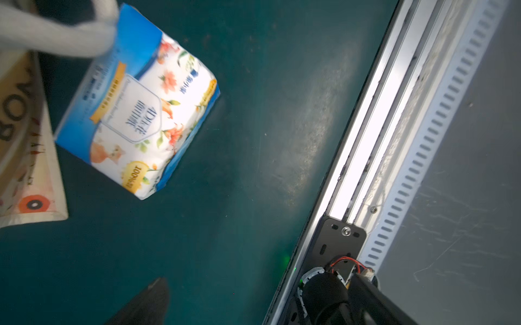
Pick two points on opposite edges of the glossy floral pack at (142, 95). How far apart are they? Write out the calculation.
Physical size ≈ 12.2 cm
Opposite edges: (98, 170), (175, 42)
Size in the image = √((175 - 98)² + (170 - 42)²) = 149 px
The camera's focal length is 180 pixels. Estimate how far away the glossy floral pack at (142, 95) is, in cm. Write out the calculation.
Depth = focal length × physical size / size in the image = 180 × 12.2 / 149 = 14.7 cm
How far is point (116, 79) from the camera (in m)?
0.145
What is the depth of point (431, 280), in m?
0.295
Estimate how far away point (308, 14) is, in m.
0.217
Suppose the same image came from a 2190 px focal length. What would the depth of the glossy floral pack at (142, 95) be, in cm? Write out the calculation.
Depth = focal length × physical size / size in the image = 2190 × 12.2 / 149 = 179.3 cm
